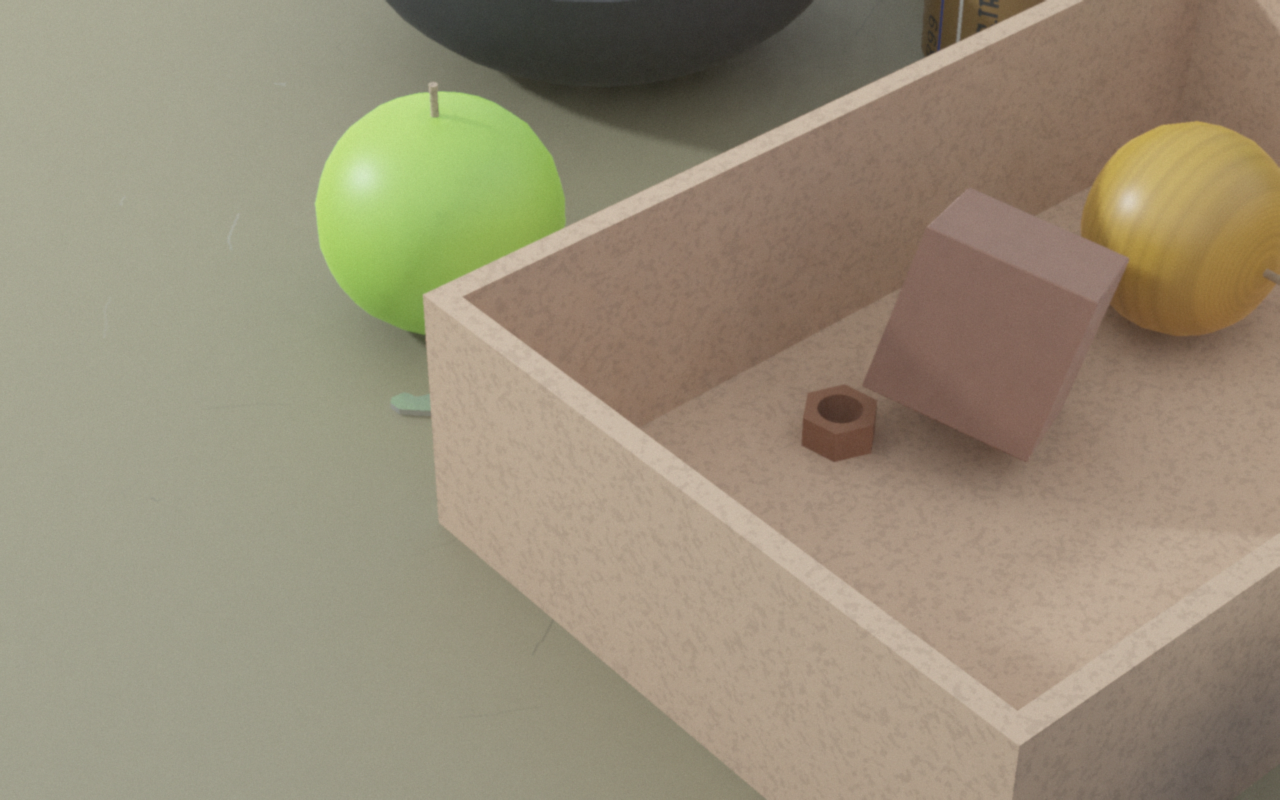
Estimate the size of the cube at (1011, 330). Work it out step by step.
True size ~ 5.0 cm
Opposite edges: (904, 282), (1082, 362)
Apparent size = sqrt((1082 - 904)**2 + (362 - 282)**2) = 195 px
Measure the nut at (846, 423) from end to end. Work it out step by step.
True size ~ 1.9 cm
Opposite edges: (803, 419), (874, 426)
Apparent size = sqrt((874 - 803)**2 + (426 - 419)**2) = 71 px
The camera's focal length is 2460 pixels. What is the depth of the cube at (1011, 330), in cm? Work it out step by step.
Distance = focal length * true size / apparent size = 2460 * 5.0 / 195 = 63.1 cm
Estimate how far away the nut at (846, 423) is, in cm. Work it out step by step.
Distance = focal length * true size / apparent size = 2460 * 1.9 / 71 = 65.8 cm
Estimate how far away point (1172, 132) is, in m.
0.689
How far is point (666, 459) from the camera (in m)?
0.558
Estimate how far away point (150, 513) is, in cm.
65.8
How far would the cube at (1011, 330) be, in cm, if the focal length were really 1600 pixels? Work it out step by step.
Distance = focal length * true size / apparent size = 1600 * 5.0 / 195 = 41.0 cm
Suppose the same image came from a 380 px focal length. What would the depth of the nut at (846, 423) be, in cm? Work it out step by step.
Distance = focal length * true size / apparent size = 380 * 1.9 / 71 = 10.2 cm
